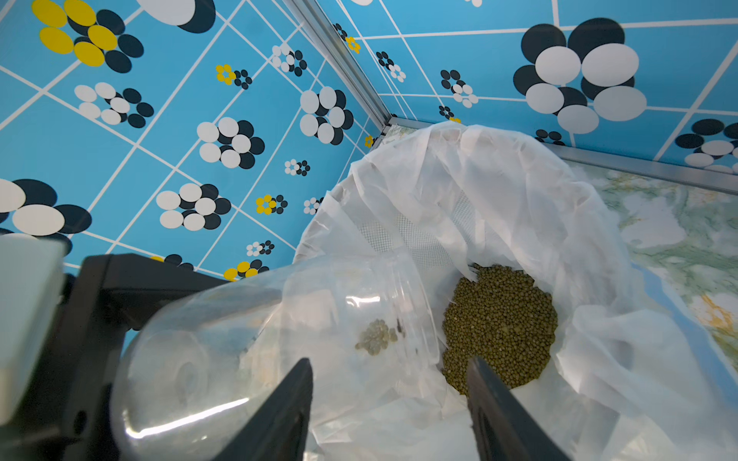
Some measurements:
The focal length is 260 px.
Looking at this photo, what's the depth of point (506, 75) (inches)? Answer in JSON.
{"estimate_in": 15.8}
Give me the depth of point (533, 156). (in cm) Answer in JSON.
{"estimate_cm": 16.4}
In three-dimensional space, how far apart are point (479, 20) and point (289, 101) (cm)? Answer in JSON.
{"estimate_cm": 38.4}
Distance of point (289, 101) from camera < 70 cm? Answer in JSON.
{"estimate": true}
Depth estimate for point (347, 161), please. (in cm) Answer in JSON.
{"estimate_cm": 69.7}
